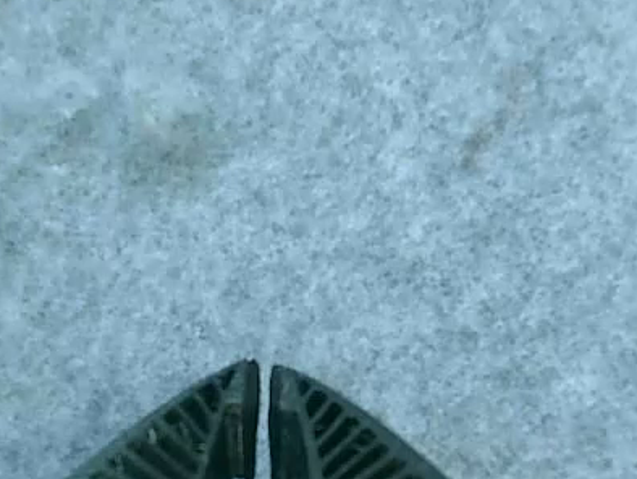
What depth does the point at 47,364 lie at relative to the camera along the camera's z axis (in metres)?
0.139

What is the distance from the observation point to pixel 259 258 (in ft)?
0.460

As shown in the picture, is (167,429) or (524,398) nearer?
(167,429)

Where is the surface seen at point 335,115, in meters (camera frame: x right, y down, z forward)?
(0.003, -0.024, 0.144)

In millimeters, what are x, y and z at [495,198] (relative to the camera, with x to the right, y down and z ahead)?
(34, -8, 140)

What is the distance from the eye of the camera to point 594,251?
5.43 inches

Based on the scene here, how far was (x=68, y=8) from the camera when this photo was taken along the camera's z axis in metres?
0.149

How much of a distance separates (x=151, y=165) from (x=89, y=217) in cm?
1.6

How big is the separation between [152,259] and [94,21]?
0.050 m

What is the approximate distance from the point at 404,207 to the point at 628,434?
0.190 ft

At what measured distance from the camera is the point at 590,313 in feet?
0.447

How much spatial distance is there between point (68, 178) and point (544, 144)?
0.093 m

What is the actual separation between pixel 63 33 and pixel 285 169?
0.053 m

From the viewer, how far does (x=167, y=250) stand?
0.141 m

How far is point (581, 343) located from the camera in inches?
5.33

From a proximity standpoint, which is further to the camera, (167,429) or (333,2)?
(333,2)

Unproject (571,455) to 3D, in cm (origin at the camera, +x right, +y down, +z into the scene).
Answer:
(4.6, 3.9, 13.2)

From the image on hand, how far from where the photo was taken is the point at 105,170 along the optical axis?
0.472 ft

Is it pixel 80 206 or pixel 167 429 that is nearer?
pixel 167 429

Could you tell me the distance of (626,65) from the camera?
14.3 centimetres
